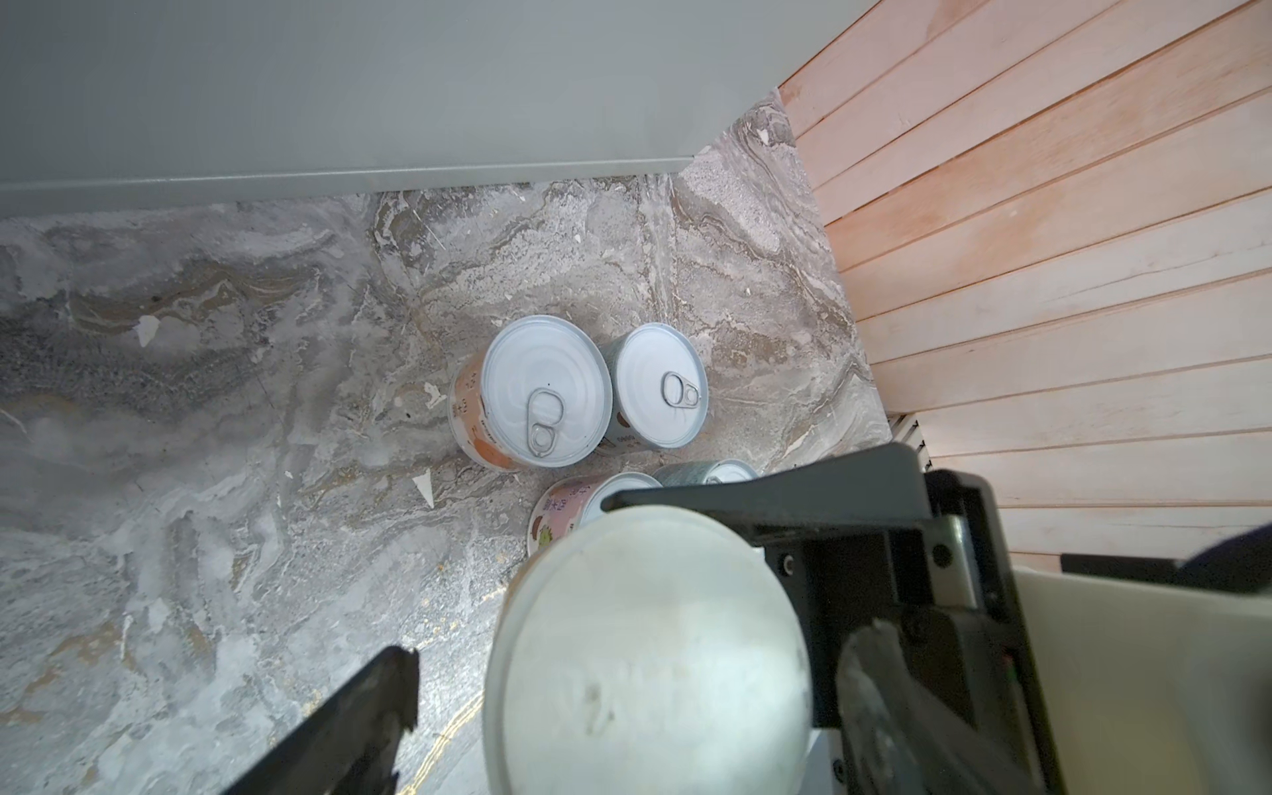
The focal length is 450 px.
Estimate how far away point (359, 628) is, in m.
0.221
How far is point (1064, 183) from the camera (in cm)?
46.5
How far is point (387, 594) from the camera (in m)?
0.230
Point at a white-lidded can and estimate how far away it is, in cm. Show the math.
Position in the image: (532, 393)
Edge pixels: (525, 317), (535, 466)
Apparent size = sqrt((535 - 525)^2 + (466 - 317)^2) = 149 px
Physical size ≈ 7.1 cm
Depth = focal length * physical size / apparent size = 450 * 7.1 / 149 = 21.4 cm
